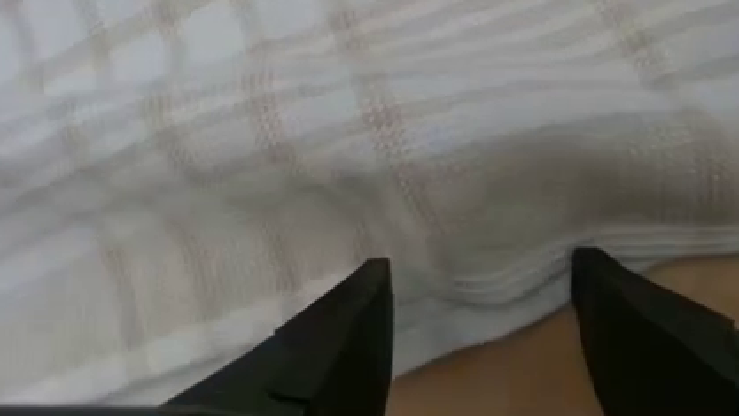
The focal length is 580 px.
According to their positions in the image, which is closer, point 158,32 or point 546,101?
point 546,101

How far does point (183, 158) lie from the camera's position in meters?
0.130

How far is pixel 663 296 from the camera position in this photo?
0.081 m

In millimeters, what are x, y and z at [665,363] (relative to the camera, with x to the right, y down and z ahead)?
(37, 20, 69)

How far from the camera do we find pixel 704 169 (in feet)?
0.312

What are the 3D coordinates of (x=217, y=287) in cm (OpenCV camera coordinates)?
(-3.4, 1.8, 13.3)

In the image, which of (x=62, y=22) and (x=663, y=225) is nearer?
(x=663, y=225)

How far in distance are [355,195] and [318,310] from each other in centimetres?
4.1

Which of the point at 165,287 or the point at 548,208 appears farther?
the point at 165,287

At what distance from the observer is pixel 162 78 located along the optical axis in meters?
0.140

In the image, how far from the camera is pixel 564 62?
0.111 meters

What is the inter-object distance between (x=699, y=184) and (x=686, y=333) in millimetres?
39

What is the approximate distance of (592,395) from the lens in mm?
105

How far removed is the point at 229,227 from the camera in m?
0.135

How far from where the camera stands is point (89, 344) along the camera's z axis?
14.3 cm

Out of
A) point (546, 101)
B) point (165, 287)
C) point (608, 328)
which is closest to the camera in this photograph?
point (608, 328)

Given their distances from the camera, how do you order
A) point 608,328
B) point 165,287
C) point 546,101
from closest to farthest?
point 608,328, point 546,101, point 165,287

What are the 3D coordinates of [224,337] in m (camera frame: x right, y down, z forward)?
(-0.032, 0.028, 0.131)

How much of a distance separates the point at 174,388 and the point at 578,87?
0.355ft

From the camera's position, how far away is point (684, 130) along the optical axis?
0.316ft

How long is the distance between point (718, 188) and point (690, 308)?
0.102 feet

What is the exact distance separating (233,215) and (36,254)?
0.184 ft

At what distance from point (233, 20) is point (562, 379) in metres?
0.106
